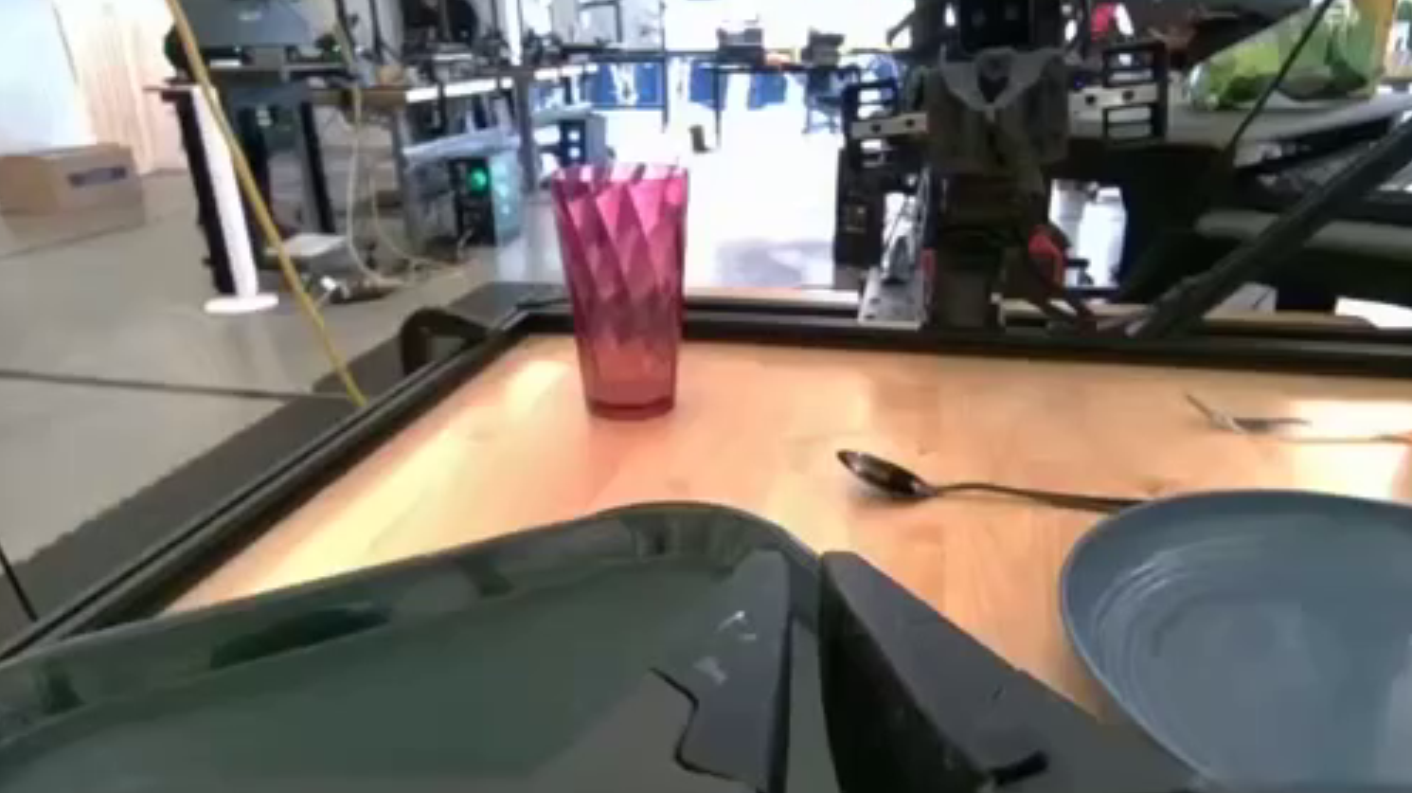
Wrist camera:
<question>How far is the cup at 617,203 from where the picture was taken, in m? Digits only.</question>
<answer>0.565</answer>
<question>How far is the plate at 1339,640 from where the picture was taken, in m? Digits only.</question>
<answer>0.400</answer>
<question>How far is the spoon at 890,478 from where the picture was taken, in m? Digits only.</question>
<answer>0.534</answer>
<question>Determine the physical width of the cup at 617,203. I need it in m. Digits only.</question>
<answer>0.072</answer>
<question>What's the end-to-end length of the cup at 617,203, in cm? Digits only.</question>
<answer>16.4</answer>
